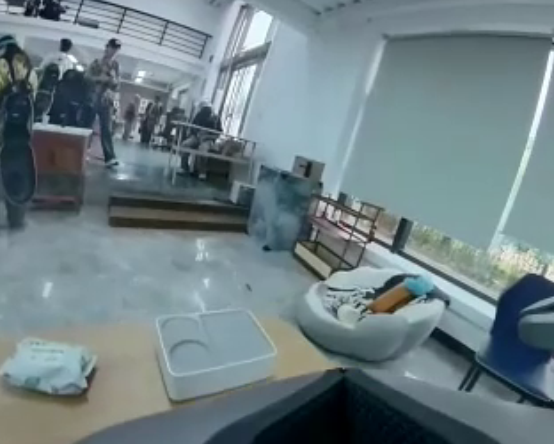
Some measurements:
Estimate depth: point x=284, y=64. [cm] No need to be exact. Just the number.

376

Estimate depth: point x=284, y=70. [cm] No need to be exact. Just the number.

375

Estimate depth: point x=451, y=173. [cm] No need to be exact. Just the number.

189

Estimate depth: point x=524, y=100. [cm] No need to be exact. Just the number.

139

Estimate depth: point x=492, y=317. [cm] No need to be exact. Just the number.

139

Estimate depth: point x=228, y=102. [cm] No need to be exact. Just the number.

540

